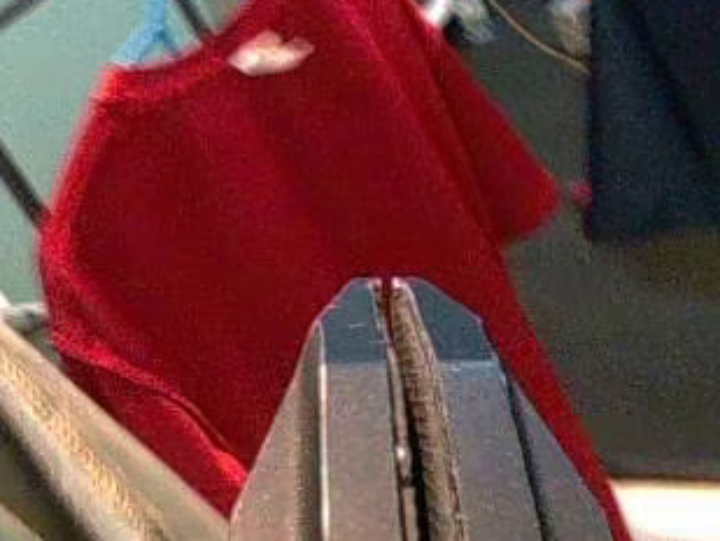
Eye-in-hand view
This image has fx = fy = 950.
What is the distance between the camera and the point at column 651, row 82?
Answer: approx. 22.1 inches
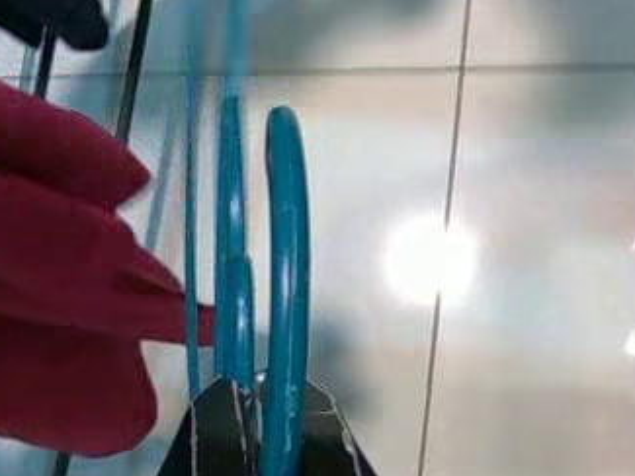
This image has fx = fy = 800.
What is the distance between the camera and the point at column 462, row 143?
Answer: approx. 33.2 inches
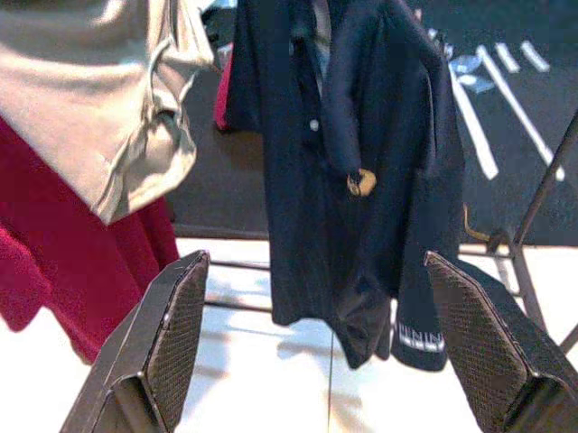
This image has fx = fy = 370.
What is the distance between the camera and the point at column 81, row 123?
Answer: approx. 13.0 inches
